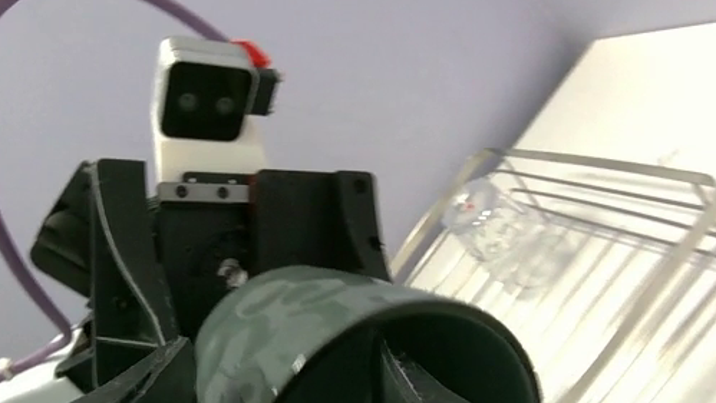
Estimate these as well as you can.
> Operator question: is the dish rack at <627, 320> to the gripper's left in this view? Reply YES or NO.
NO
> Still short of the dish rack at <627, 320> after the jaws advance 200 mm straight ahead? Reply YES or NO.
NO
